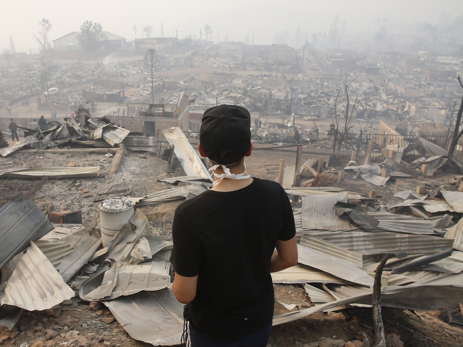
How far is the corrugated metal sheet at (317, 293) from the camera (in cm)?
309.2
